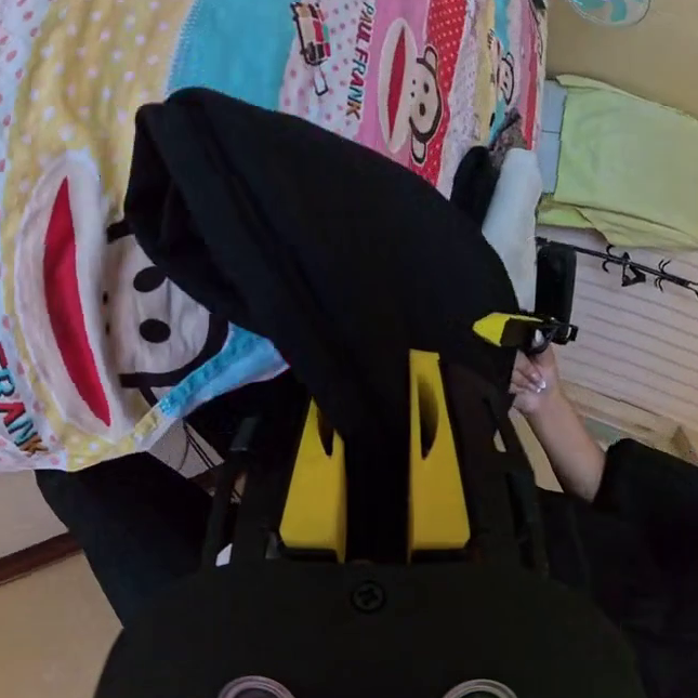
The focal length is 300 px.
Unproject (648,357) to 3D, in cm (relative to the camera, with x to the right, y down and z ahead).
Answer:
(200.6, 3.9, 142.4)

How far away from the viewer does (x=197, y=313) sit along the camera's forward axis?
0.583ft

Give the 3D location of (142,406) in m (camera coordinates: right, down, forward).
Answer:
(-0.131, 0.034, 0.167)

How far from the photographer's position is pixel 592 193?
3.977 ft

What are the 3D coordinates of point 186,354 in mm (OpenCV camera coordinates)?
(-103, 3, 180)

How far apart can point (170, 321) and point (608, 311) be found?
7.457 feet

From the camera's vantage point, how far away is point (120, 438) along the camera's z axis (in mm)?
156

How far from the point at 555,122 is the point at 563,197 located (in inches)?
18.52

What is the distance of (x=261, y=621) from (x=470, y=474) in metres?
0.06

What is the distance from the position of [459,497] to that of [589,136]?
81.39 inches

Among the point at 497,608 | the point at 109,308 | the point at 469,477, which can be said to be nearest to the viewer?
the point at 497,608

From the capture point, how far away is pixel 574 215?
1382 millimetres

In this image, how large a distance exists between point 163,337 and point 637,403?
8.430 ft

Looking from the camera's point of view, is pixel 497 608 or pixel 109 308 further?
pixel 109 308

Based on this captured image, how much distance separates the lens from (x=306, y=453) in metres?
0.08

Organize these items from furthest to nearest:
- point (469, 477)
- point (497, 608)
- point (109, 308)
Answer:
1. point (109, 308)
2. point (469, 477)
3. point (497, 608)

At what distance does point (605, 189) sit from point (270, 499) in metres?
2.00

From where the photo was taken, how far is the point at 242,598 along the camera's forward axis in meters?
0.04

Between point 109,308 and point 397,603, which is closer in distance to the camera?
point 397,603

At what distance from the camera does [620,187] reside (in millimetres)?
1106

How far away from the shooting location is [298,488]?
7.2 centimetres

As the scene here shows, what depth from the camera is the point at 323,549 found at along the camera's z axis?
0.06m
